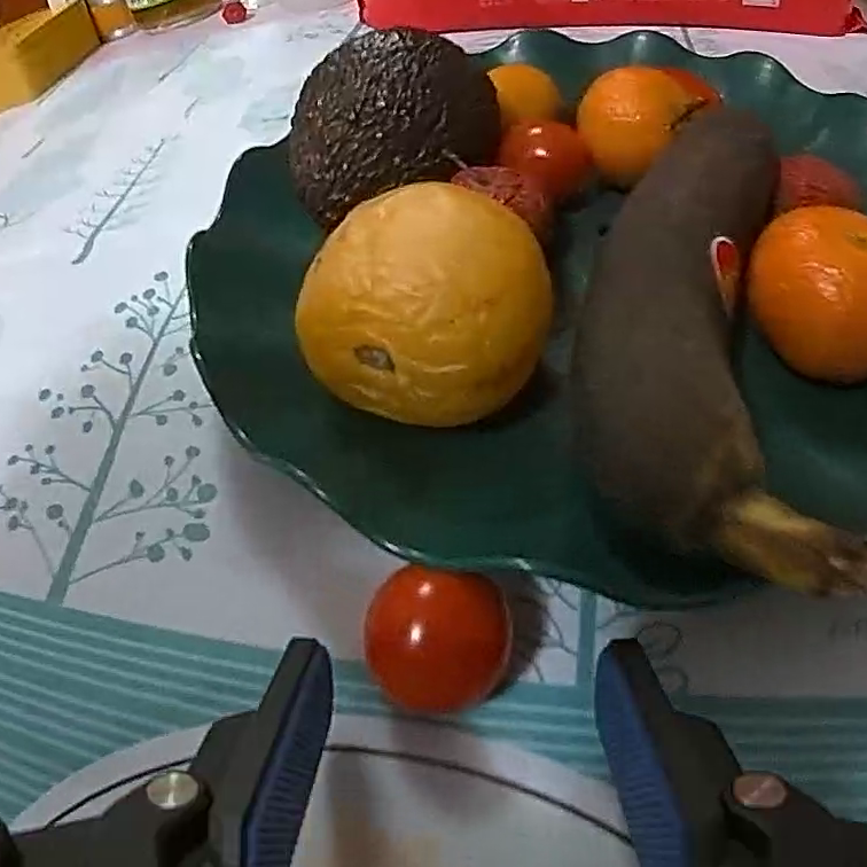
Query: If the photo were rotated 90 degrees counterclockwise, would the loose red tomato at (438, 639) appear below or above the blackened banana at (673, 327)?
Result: below
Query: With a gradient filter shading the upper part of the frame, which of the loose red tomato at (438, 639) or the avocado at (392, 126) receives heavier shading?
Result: the avocado
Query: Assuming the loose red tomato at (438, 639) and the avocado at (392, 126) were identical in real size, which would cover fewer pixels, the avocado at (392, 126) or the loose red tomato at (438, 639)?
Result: the avocado
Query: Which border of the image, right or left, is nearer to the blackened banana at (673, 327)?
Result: right
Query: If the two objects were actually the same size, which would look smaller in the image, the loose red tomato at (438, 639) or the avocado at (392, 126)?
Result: the avocado
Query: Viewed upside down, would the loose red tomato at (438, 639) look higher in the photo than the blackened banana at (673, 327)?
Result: yes
